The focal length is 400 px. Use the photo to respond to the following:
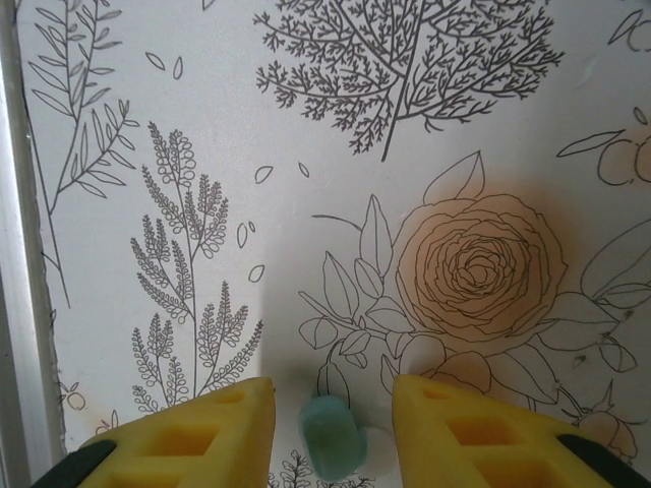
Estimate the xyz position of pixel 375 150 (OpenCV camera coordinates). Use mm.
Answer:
(11, -21, 89)

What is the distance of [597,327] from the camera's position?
94 mm

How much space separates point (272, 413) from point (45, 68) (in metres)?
0.10

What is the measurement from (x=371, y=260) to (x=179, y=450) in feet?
0.18

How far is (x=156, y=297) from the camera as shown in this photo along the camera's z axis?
10.4 centimetres

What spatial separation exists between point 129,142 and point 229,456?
0.243 feet

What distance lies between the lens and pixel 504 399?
0.10 m

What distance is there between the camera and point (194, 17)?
8.6 centimetres

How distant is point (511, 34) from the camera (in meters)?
0.08

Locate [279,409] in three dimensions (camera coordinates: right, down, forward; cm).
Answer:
(-1.4, 4.6, 11.0)

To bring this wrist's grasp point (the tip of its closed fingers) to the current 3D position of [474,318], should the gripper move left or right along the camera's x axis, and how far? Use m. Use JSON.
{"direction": "right", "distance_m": 0.035}

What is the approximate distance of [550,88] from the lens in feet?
0.27

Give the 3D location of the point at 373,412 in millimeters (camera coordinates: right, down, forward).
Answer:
(12, 45, 107)

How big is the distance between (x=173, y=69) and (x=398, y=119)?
2.04 inches

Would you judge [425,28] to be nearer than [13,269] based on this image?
Yes

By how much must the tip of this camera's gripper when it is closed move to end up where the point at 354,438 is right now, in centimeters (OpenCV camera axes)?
(0.5, 1.2, 0.3)

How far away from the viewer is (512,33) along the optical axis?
0.08m

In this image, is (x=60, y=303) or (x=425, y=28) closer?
(x=425, y=28)

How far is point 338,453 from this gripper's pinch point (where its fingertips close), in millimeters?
15

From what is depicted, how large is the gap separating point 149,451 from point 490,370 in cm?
7.9

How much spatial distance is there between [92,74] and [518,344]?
0.395ft

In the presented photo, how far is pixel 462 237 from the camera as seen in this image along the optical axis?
0.09 metres

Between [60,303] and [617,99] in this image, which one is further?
[60,303]

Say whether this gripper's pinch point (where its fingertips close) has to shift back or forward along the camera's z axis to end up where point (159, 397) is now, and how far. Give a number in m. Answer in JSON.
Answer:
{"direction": "forward", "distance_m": 0.020}

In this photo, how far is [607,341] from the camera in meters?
0.10
